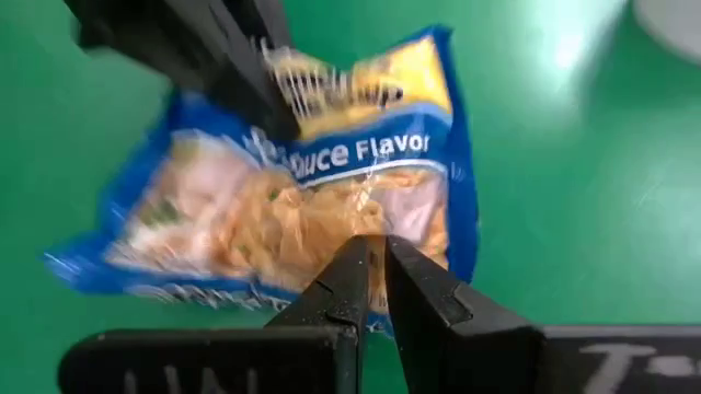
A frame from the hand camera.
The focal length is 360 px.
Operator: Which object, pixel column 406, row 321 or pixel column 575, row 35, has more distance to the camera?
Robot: pixel column 575, row 35
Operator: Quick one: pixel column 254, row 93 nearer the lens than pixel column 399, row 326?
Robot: no
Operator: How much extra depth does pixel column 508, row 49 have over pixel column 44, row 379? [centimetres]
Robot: 8.2cm
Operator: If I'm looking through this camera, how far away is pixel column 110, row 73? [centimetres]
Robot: 20.2cm
